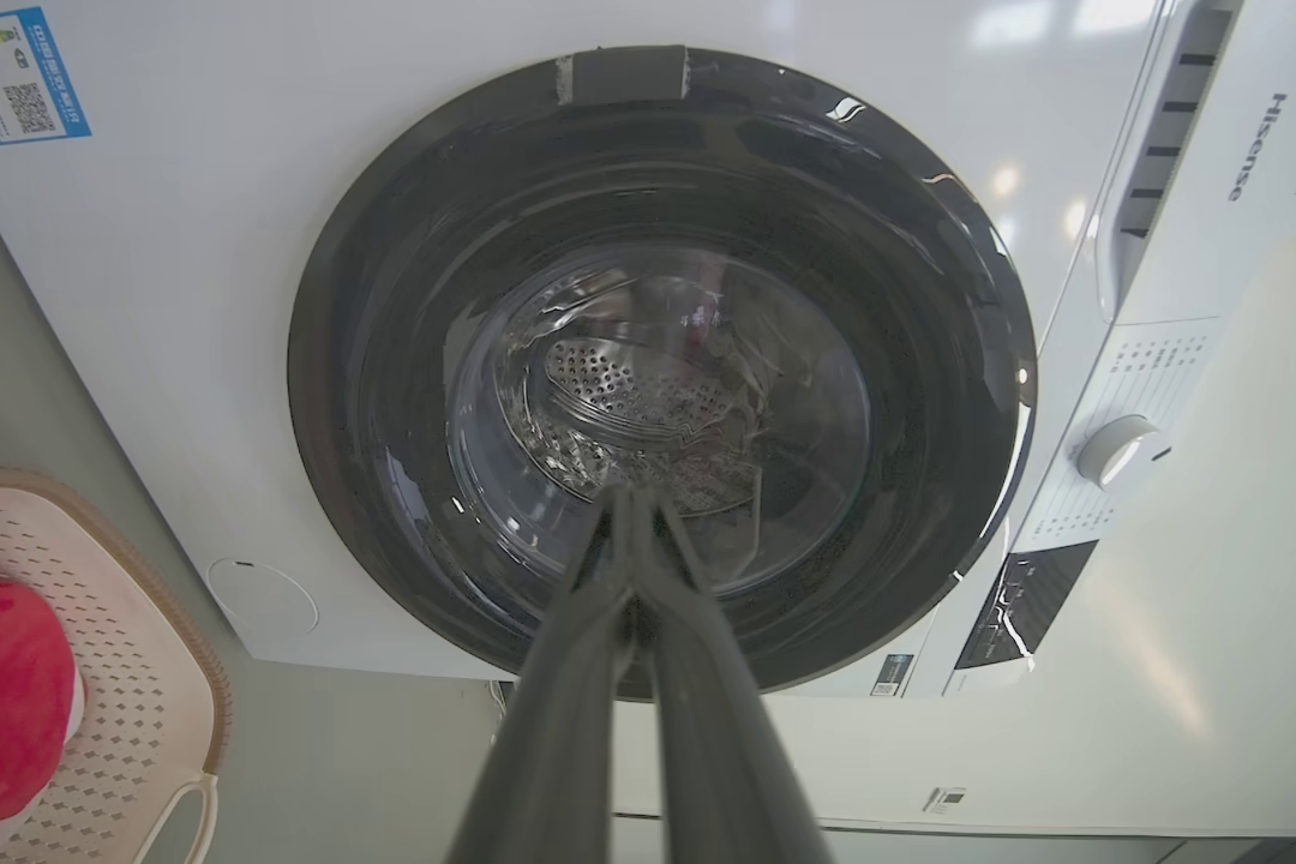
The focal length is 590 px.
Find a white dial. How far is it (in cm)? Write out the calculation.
Position in the image: (1116, 450)
Endpoints: (1092, 481), (1150, 423)
Size in the image = √((1150 - 1092)² + (481 - 423)²) = 82 px
True size ≈ 4.8 cm
Depth = focal length × true size / size in the image = 590 × 4.8 / 82 = 34.5 cm
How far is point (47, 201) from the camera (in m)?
0.343
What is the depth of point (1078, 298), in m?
0.310
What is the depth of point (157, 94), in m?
0.303
